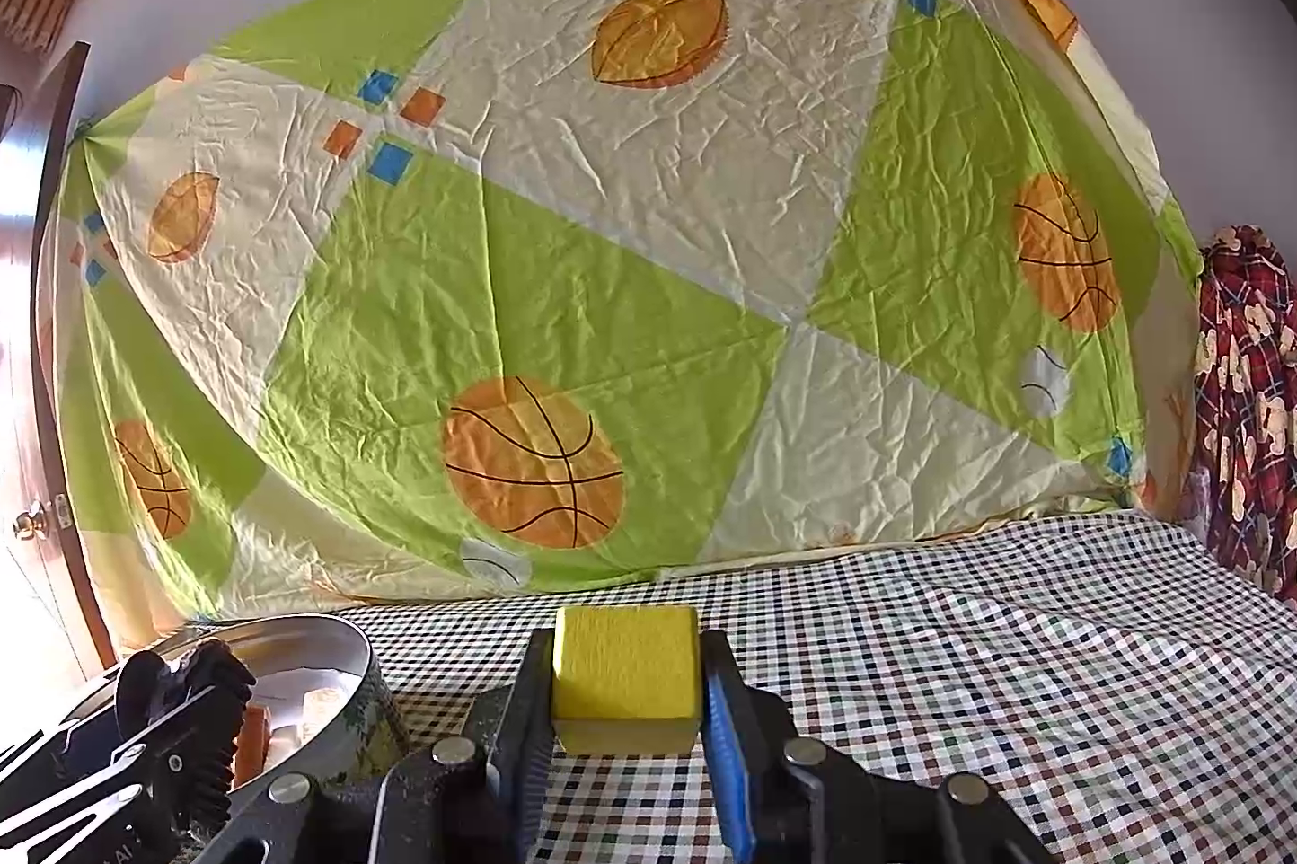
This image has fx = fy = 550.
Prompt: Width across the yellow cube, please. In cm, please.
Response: I'd estimate 2.9 cm.

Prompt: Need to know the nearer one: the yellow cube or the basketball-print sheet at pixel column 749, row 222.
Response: The closer one is the yellow cube.

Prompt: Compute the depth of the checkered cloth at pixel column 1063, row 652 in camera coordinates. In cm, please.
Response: 25.1 cm, roughly.

